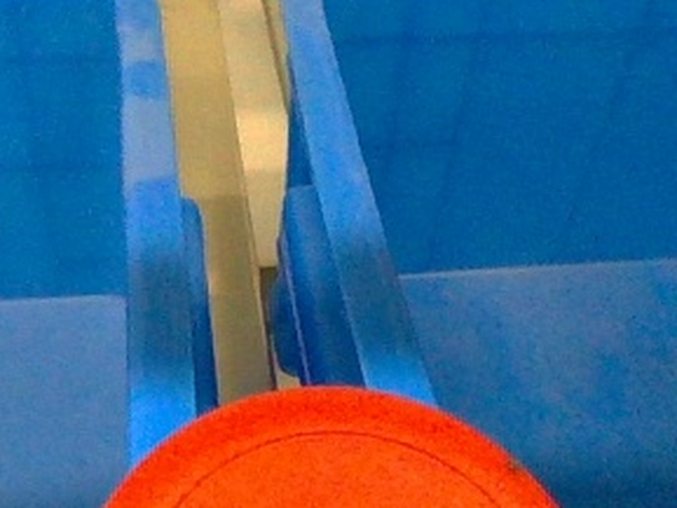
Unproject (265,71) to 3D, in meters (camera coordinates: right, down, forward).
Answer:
(-0.054, -0.130, 0.708)

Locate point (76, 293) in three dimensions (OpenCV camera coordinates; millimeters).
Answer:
(-120, 18, 429)

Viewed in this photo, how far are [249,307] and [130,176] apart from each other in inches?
6.54

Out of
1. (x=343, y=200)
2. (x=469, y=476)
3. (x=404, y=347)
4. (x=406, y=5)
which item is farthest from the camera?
(x=406, y=5)

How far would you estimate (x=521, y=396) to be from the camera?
425 mm

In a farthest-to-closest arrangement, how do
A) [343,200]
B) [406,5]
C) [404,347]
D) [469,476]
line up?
[406,5] → [343,200] → [404,347] → [469,476]

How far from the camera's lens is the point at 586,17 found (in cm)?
38.5

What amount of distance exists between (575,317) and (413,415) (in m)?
0.406

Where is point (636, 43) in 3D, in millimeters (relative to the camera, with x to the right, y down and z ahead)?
(113, -79, 398)

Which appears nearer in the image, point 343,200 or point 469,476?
point 469,476

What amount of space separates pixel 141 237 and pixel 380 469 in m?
0.193

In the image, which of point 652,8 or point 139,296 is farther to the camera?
point 652,8

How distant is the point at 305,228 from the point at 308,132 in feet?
0.097

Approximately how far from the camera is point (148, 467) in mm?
65

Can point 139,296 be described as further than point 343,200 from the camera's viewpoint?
No

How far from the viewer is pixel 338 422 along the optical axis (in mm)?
66

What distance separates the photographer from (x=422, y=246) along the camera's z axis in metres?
0.454

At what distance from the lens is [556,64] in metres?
0.397

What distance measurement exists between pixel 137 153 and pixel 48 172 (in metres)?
0.121

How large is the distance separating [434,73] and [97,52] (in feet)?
0.423

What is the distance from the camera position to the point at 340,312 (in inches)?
9.30

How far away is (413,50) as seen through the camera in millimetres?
378

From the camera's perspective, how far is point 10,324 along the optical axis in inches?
16.37
